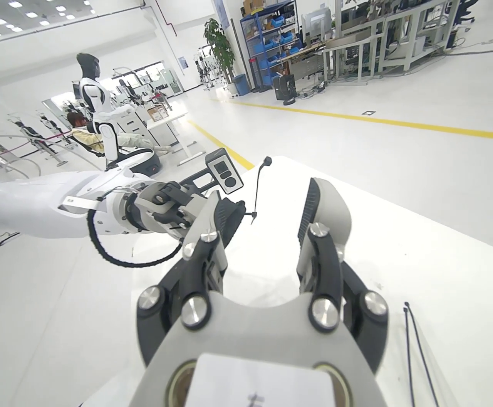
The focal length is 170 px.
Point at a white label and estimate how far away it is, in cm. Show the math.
Pixel: (223, 380)
Edge pixels: (192, 380), (331, 380)
Apparent size = 331 − 192 = 139 px
True size ≈ 3.4 cm
Distance = focal length × true size / apparent size = 170 × 3.4 / 139 = 4.2 cm
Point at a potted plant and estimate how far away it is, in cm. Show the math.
Pixel: (214, 36)
Edge pixels: (213, 54), (230, 46)
Apparent size = √((230 − 213)² + (54 − 46)²) = 19 px
True size ≈ 49.1 cm
Distance = focal length × true size / apparent size = 170 × 49.1 / 19 = 439.3 cm
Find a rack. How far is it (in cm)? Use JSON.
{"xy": [257, 34], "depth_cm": 397.5}
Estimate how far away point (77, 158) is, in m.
3.786
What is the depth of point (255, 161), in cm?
209.9
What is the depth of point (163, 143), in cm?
333.9
